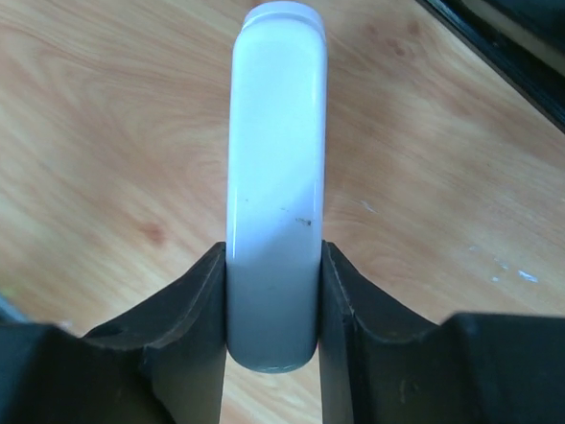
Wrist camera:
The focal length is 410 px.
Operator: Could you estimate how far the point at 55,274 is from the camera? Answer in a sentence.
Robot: It's 10.7 in away.
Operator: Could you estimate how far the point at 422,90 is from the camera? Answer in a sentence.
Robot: It's 7.5 in away.
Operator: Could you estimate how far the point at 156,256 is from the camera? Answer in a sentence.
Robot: It's 9.8 in away.
